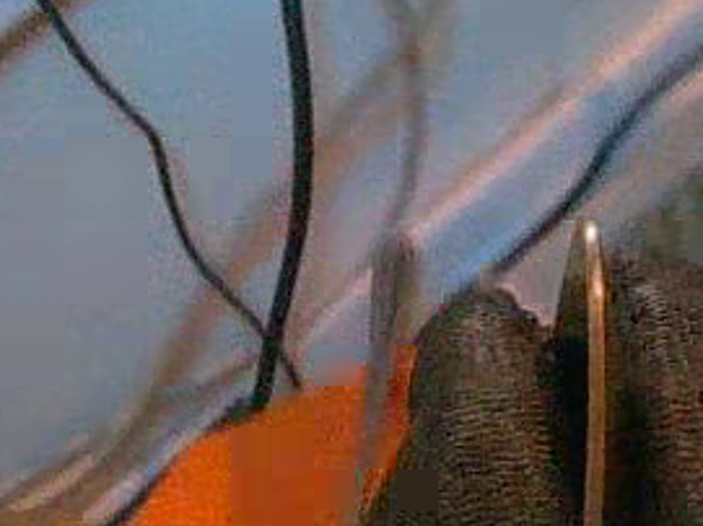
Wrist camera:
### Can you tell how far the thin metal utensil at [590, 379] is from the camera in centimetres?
8.0cm

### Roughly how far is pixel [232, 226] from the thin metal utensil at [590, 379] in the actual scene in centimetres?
35.6cm

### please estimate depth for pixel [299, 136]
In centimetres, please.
41.1cm

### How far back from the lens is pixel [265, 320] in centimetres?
43.3cm

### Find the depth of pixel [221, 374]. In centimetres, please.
43.5cm

